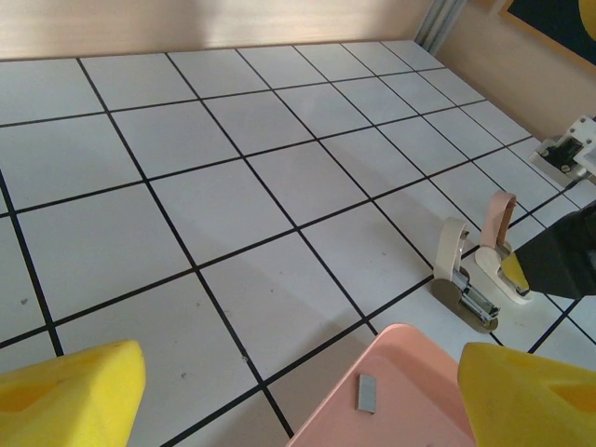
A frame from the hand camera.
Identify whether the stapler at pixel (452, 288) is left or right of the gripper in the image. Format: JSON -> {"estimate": "right"}
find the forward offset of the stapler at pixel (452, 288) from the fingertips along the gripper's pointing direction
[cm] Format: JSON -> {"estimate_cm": 19.3}
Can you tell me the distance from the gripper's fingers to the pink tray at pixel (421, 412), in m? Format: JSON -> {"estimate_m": 0.213}
